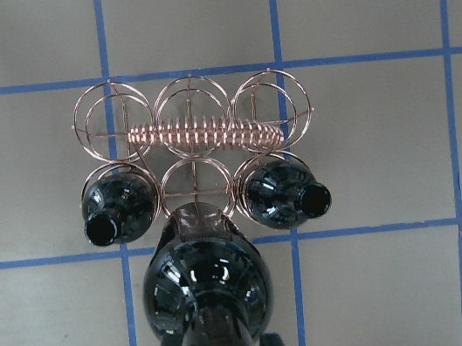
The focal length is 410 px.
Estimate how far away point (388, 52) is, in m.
0.56
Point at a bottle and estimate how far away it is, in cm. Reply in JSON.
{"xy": [120, 202], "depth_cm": 37.2}
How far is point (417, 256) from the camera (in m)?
0.57
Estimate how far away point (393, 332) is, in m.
0.58
